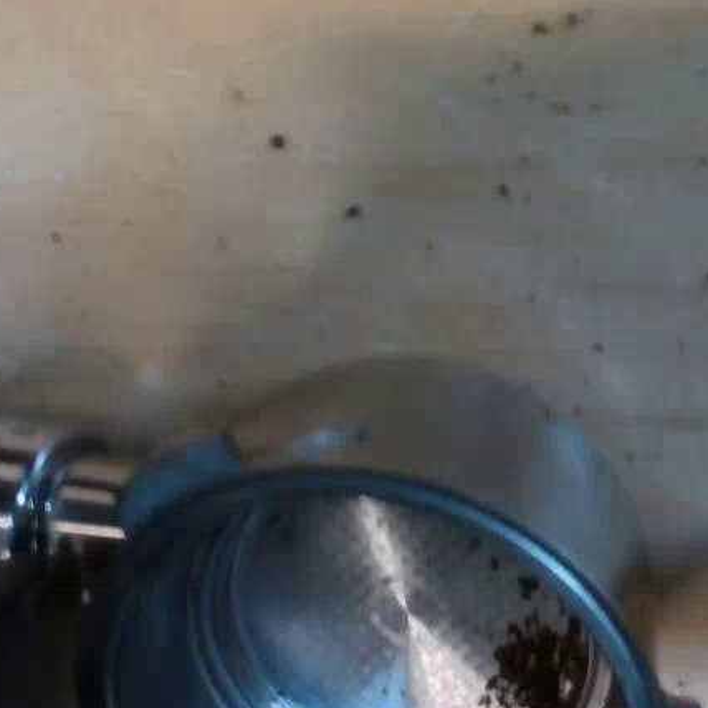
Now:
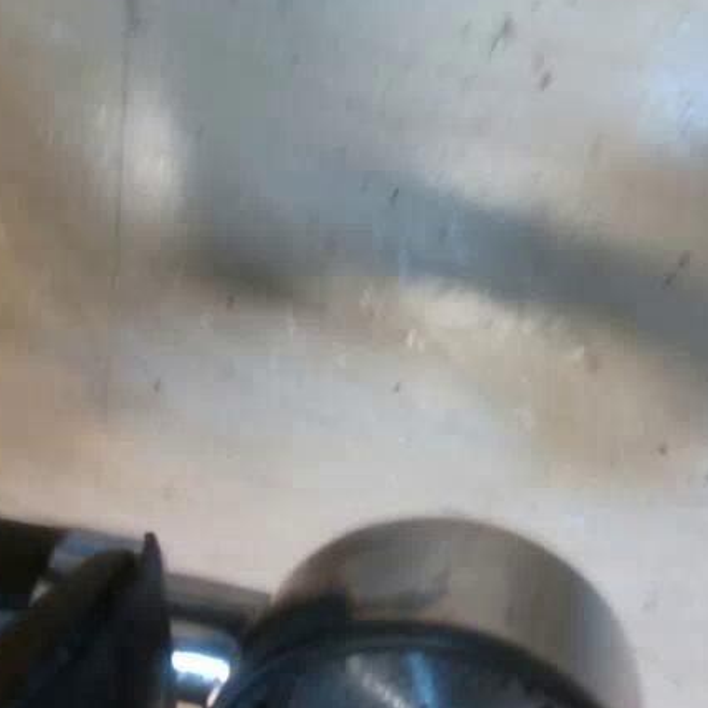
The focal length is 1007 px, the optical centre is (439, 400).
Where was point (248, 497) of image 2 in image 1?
out of view
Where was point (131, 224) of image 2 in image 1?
out of view
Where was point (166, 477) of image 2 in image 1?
out of view
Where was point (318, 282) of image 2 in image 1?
out of view
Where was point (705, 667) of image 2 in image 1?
out of view
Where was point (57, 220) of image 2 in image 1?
out of view
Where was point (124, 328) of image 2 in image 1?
out of view
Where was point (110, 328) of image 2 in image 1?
out of view
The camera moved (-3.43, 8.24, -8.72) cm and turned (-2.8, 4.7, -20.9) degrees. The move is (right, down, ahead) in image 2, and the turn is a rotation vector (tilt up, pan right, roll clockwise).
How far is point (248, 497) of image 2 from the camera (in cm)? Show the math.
In image 1: out of view, so can't triangulate
Depth ≈ 28.4 cm
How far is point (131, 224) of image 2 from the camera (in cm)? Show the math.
In image 1: out of view, so can't triangulate
Depth ≈ 26.7 cm
